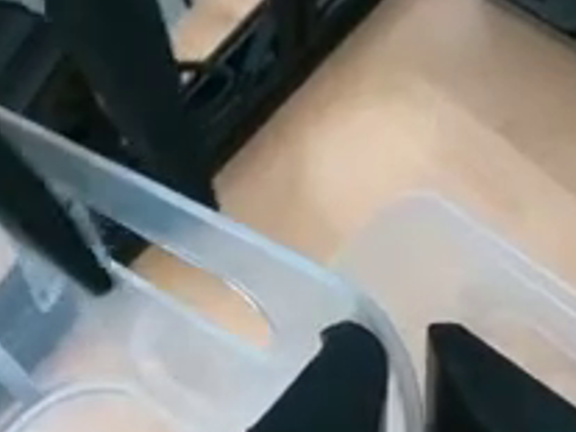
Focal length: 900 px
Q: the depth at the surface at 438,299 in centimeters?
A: 40.3 cm.
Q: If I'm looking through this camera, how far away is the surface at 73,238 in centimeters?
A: 15.5 cm.
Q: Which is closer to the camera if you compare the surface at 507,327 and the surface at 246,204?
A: The surface at 507,327.
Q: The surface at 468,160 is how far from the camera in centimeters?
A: 44.1 cm.
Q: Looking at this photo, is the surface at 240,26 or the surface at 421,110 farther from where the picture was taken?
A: The surface at 240,26.
